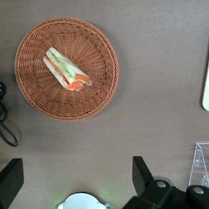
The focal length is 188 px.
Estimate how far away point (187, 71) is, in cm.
57.2
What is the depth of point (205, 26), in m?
0.533
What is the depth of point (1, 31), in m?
0.547
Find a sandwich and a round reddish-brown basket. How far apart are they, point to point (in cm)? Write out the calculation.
Sandwich: pixel (66, 70), depth ≈ 47.3 cm
Round reddish-brown basket: pixel (36, 50), depth ≈ 54.4 cm
Difference across the image ≈ 12.3 cm
Depth difference = 54.4 - 47.3 = 7.1 cm
Distance = √(difference across the image² + depth difference²) = √(12.3² + 7.1²) = 14.2 cm
